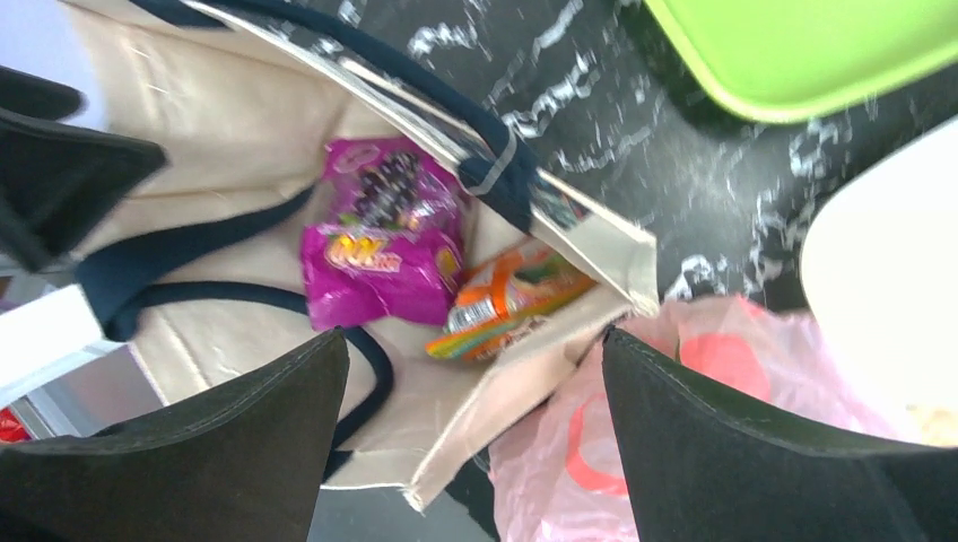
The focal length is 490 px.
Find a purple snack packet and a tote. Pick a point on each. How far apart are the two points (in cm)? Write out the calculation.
Purple snack packet: pixel (384, 243), depth: about 38.9 cm
Tote: pixel (220, 96), depth: about 32.2 cm
Gap across the image: about 13.4 cm
Depth gap = 38.9 - 32.2 = 6.7 cm
Total distance = sqrt(gap across the image^2 + depth gap^2) = sqrt(13.4^2 + 6.7^2) = 15.0 cm
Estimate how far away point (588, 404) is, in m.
0.314
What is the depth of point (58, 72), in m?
0.264
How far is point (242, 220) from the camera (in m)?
0.367
